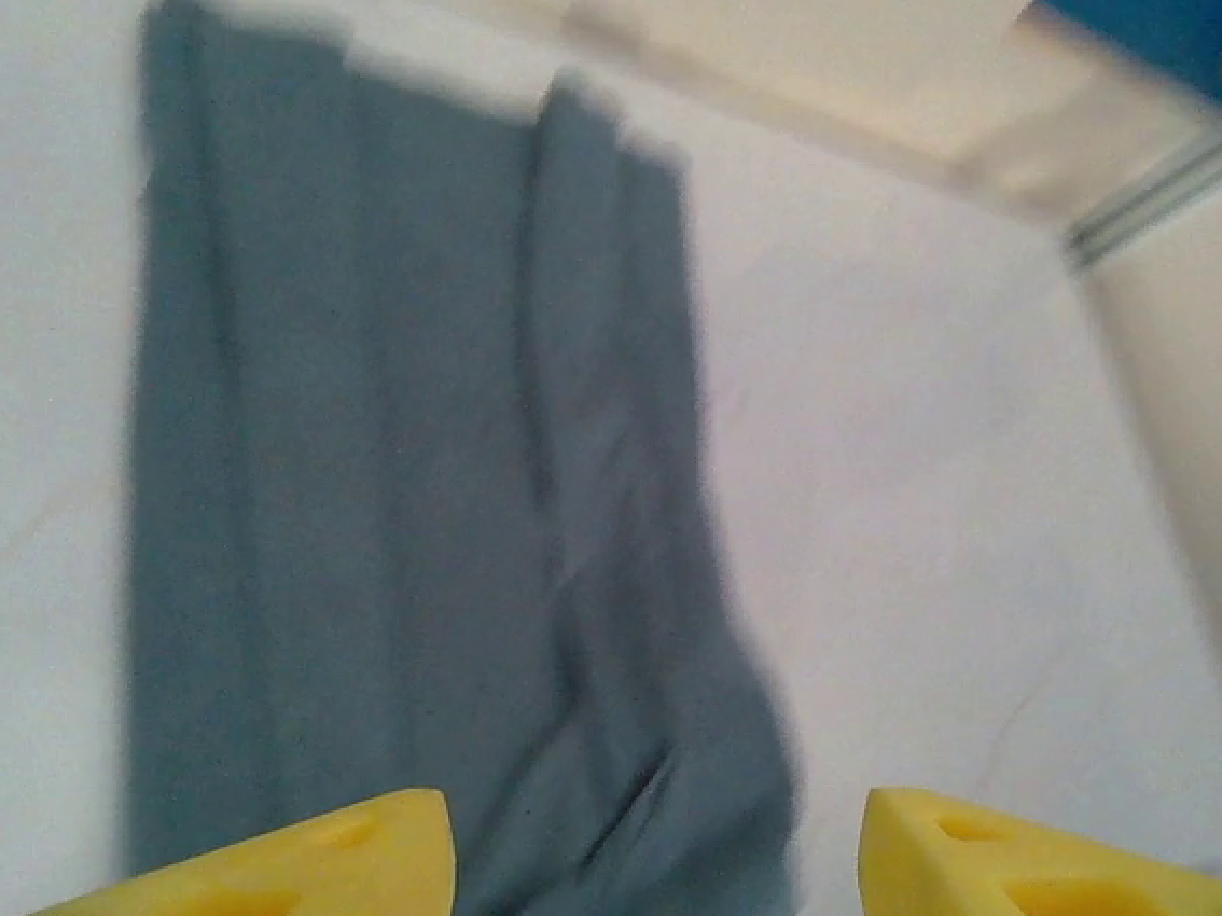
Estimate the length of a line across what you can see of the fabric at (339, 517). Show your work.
True size ≈ 23.9 cm
Endpoints: (134, 517), (705, 517)
Size in pixels = 705 - 134 = 571 px
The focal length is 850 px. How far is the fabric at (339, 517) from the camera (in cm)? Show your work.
Distance = focal length × true size / size in pixels = 850 × 23.9 / 571 = 35.6 cm
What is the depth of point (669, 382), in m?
0.433
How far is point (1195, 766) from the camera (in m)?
0.558
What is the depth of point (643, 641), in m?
0.369
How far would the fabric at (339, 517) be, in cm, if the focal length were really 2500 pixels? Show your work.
Distance = focal length × true size / size in pixels = 2500 × 23.9 / 571 = 104.6 cm
